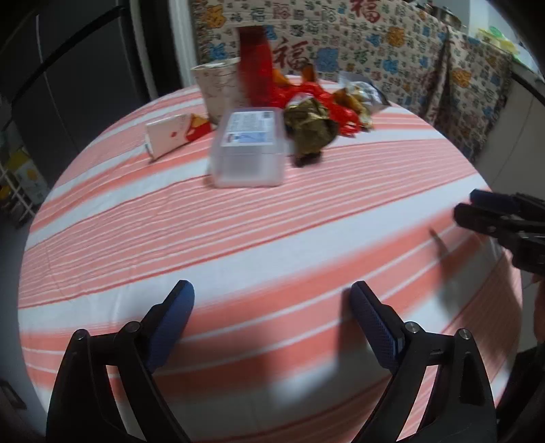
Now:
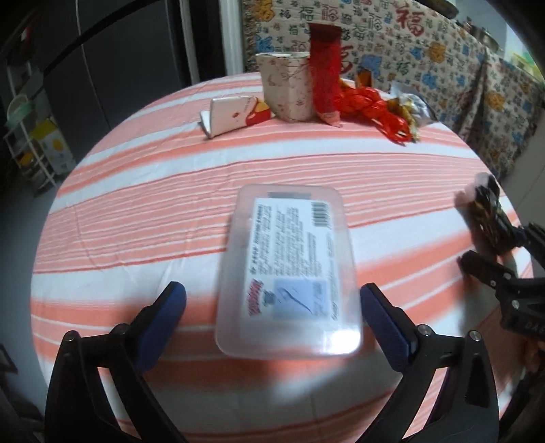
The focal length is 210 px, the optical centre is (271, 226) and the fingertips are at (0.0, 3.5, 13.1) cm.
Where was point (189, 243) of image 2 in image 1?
[134, 269]
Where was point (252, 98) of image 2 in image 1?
[187, 116]
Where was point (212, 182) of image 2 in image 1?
[153, 206]
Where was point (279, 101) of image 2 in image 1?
[218, 112]
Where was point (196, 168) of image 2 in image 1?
[140, 194]
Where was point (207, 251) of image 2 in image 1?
[149, 275]
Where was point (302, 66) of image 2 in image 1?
[234, 73]
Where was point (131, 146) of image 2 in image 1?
[89, 176]
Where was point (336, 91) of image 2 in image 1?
[273, 92]
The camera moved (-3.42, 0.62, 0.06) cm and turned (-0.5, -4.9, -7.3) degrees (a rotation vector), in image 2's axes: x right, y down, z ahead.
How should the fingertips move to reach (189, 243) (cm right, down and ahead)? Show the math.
Same point in image 1: (134, 269)
Lens distortion: too large to triangulate
Depth ~ 13.0 cm
Right of the camera ~ -5.3 cm
Down from the camera ~ 1.1 cm
Offset = (right, down, depth) - fingertips = (-5.3, 1.1, 13.0) - (0.0, 3.5, 13.1) = (-5.3, -2.4, -0.1) cm
If I closed now, would that point be between the fingertips? no
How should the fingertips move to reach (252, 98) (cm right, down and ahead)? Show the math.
Same point in image 1: (187, 116)
Lens distortion: too large to triangulate
Depth ~ 17.6 cm
Right of the camera ~ -1.8 cm
Down from the camera ~ -12.3 cm
Offset = (right, down, depth) - fingertips = (-1.8, -12.3, 17.6) - (0.0, 3.5, 13.1) = (-1.8, -15.8, 4.5) cm
If I closed now, would that point be between the fingertips? no
